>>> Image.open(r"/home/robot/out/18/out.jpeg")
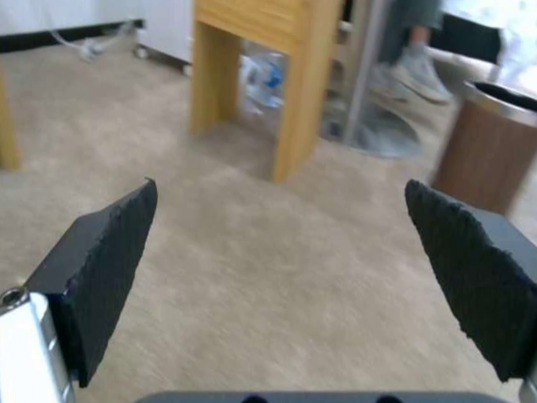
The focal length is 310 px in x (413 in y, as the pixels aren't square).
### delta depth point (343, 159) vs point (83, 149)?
Approx. 8.5 inches

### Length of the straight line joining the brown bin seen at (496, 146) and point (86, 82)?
Approx. 48.3 inches

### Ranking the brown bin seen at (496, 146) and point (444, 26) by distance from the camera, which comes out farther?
Point (444, 26)

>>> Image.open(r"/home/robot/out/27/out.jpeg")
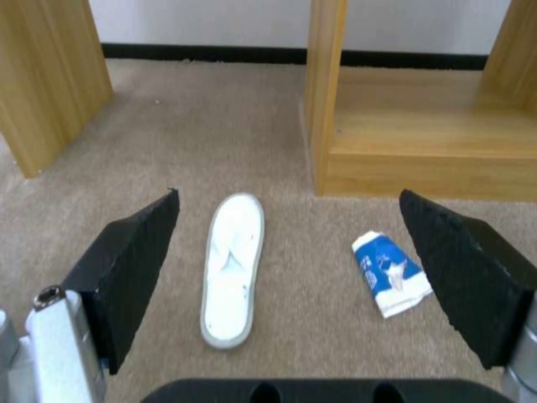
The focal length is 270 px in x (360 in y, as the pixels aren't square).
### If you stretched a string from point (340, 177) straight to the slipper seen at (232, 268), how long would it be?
Approx. 10.8 inches

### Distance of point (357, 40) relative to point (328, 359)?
Approx. 37.0 inches

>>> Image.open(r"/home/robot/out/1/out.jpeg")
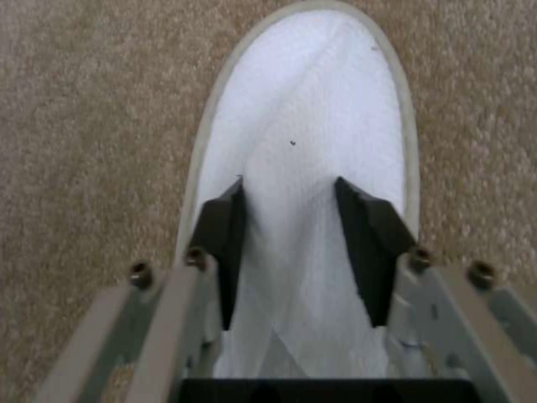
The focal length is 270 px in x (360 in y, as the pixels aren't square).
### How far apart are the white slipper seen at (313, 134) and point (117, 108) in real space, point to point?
Approx. 4.8 inches

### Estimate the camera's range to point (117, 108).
Approx. 6.6 inches

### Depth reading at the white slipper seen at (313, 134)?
Approx. 5.1 inches

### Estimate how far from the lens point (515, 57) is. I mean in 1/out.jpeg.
Approx. 5.4 inches

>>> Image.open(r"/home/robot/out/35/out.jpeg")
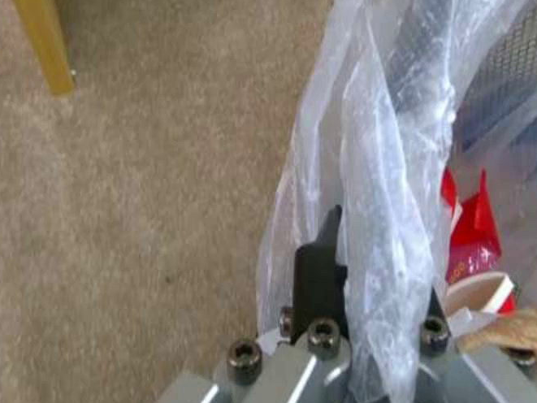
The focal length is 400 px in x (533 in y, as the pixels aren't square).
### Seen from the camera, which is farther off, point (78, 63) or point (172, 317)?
Point (78, 63)

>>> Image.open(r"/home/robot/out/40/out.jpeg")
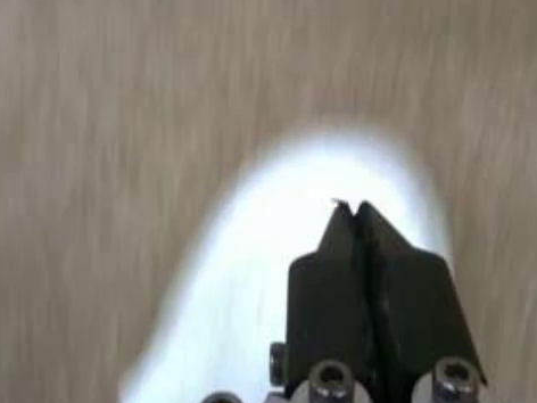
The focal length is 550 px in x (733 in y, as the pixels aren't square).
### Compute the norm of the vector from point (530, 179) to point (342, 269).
Approx. 5.7 inches

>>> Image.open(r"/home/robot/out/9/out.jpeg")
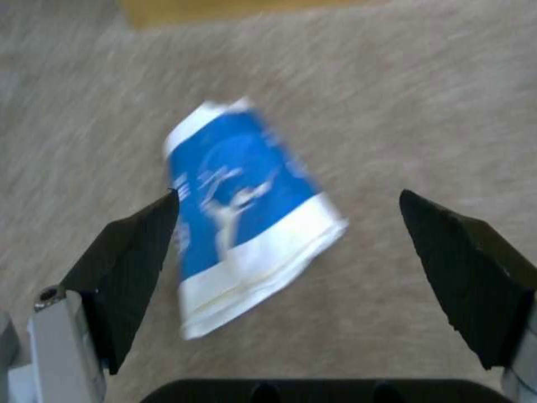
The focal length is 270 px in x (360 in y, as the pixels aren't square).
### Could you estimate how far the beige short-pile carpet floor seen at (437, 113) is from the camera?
Approx. 8.7 inches

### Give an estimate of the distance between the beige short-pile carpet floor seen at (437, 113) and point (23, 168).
Approx. 13.8 inches

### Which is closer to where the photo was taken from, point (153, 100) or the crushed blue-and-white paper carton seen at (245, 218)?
The crushed blue-and-white paper carton seen at (245, 218)

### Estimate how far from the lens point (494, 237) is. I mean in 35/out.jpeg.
Approx. 8.7 inches

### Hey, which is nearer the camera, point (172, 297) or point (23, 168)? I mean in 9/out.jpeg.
Point (172, 297)

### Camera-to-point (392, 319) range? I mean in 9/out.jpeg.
Approx. 6.7 inches

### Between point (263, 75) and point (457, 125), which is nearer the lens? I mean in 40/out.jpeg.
Point (457, 125)

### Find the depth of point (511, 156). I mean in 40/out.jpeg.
Approx. 9.4 inches

